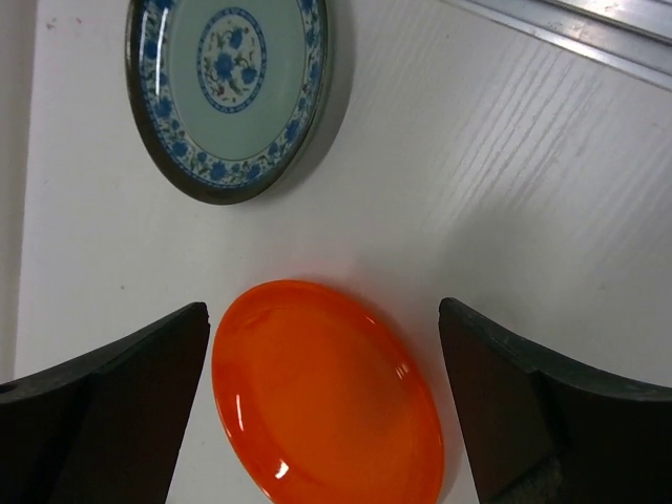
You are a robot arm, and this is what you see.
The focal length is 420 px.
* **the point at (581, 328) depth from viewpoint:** 16 centimeters.
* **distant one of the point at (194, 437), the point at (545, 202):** The point at (194, 437).
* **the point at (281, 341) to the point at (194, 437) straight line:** 15 centimeters.
